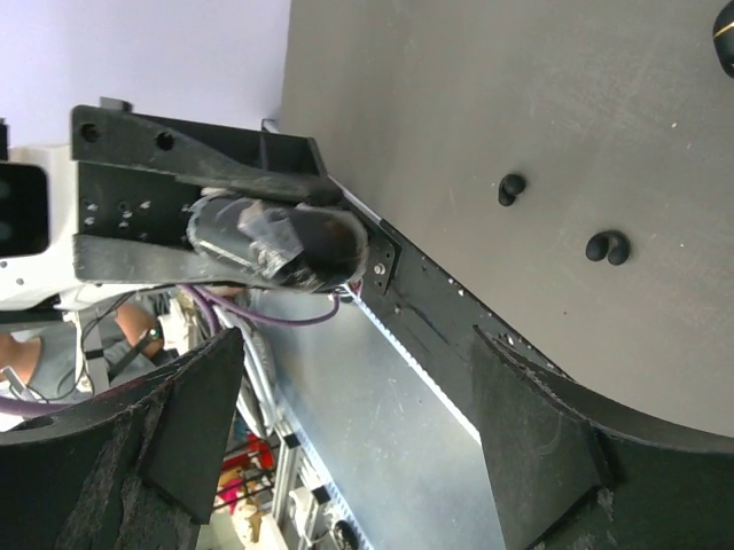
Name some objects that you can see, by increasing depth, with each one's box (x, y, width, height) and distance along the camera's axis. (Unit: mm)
small black rubber piece: [586, 230, 45, 36]; 304 mm
small black rubber piece: [500, 173, 26, 24]; 359 mm
small black rubber piece: [498, 187, 17, 19]; 369 mm

